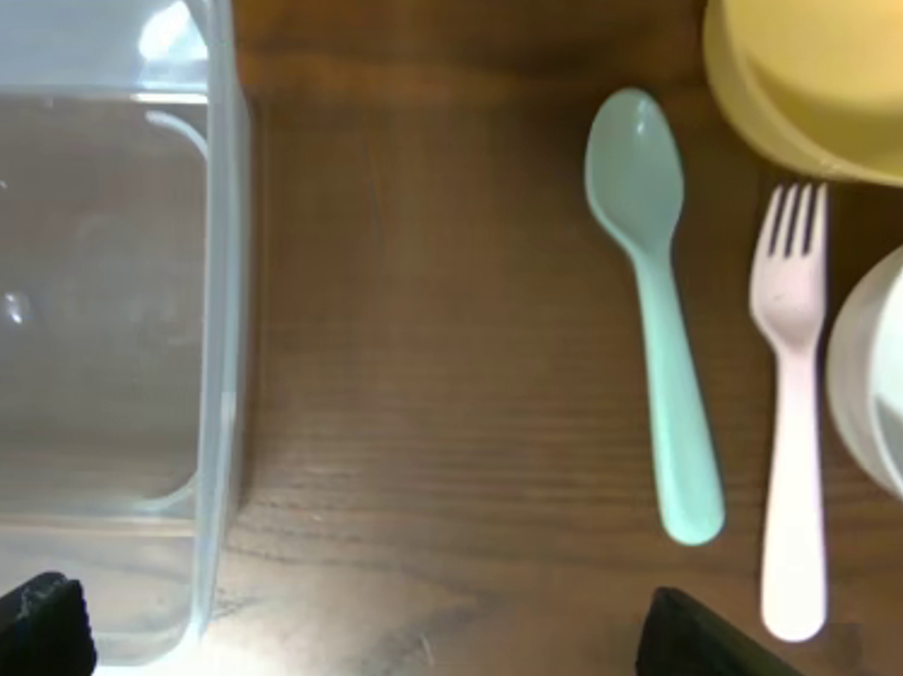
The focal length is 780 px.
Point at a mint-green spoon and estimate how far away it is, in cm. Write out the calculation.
Position in the image: (632, 147)
Edge pixels: (622, 92), (679, 541)
Size in the image = sqrt((679 - 622)^2 + (541 - 92)^2) = 453 px
True size: about 15.9 cm
Depth = focal length * true size / size in the image = 780 * 15.9 / 453 = 27.4 cm
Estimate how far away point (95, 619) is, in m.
0.292
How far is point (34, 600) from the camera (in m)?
0.083
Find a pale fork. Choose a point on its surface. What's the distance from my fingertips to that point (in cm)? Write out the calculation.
Where the fingertips would meet: pixel (352, 646), depth: about 9.5 cm
Pale fork: pixel (791, 241), depth: about 27.4 cm
Forward = object depth - fingertip depth = 27.4 - 9.5 = 17.9 cm
Right of the fingertips: about 15.4 cm
Down from the fingertips: about -7.7 cm
Total distance = sqrt(forward^2 + right^2 + down^2) = sqrt(17.9^2 + 15.4^2 + (-7.7)^2) = 24.8 cm
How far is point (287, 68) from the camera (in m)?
0.283
